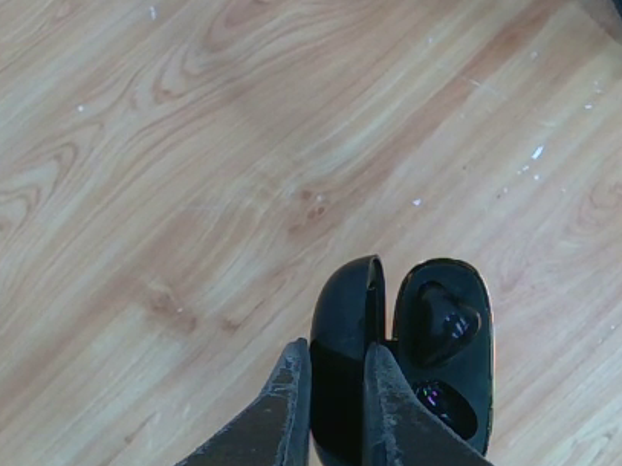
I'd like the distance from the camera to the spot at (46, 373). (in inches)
Approximately 13.4 in
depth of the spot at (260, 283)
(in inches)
Approximately 13.5 in
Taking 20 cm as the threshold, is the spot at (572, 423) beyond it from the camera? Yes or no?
Yes
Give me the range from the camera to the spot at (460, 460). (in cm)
Approximately 8.4 cm
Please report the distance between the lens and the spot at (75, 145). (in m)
Approximately 0.358 m
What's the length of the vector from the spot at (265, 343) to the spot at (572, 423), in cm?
Approximately 16.4 cm
